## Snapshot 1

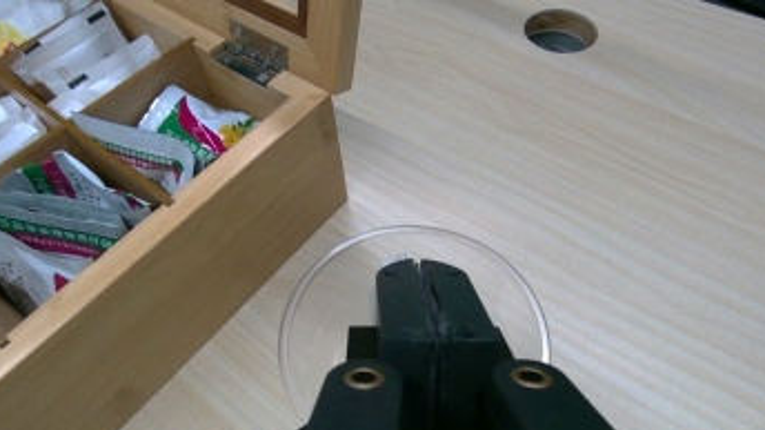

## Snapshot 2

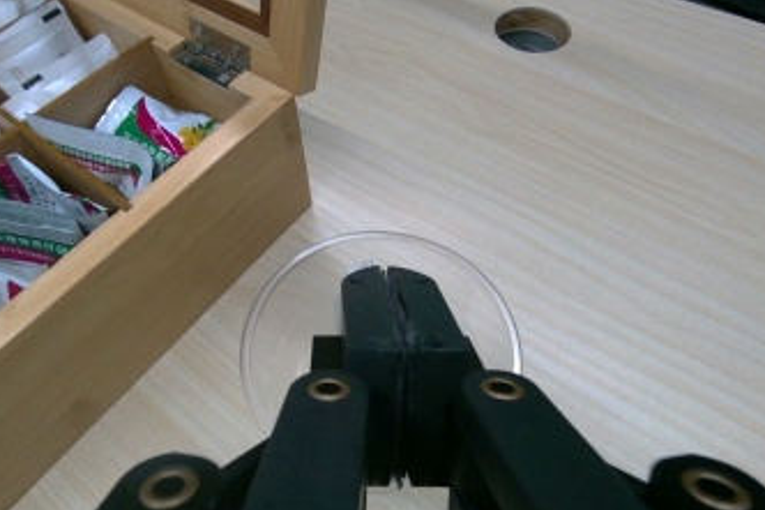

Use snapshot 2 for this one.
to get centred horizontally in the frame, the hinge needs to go right.
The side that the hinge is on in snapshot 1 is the left.
